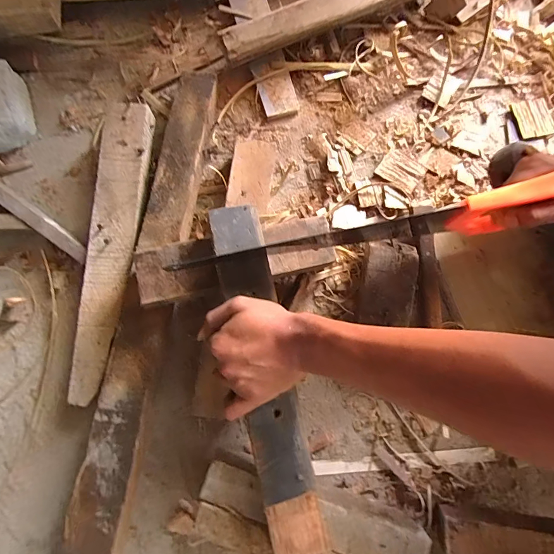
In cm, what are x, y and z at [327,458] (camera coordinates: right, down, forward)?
(6.5, 23.1, 45.1)

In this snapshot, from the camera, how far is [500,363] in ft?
0.641

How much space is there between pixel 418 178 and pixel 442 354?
0.374m

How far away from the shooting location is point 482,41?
1.878ft

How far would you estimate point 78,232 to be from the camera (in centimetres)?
51.0

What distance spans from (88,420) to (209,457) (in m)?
0.169

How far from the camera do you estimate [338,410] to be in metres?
0.462

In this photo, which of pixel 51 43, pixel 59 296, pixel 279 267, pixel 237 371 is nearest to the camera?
pixel 237 371

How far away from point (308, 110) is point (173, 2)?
286 mm

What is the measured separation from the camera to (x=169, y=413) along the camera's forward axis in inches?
18.16

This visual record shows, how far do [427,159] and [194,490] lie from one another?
1.832 feet

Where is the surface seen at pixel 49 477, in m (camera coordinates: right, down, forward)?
(-0.282, 0.248, 0.438)

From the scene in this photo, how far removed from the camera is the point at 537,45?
0.581 m

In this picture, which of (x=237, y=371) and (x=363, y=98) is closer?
(x=237, y=371)

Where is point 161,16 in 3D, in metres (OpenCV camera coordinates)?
(-0.189, -0.427, 0.580)

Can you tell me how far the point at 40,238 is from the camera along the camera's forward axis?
48.0 cm

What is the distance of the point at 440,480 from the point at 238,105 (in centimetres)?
59.7

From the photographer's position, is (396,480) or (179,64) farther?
(179,64)

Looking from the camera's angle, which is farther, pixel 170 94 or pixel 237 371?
pixel 170 94

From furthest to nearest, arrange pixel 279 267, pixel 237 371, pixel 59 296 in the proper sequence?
pixel 59 296 → pixel 279 267 → pixel 237 371

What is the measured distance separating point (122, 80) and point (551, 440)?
65.5 centimetres

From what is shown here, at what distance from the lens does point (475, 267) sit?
480 millimetres

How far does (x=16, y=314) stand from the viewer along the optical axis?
0.474 m
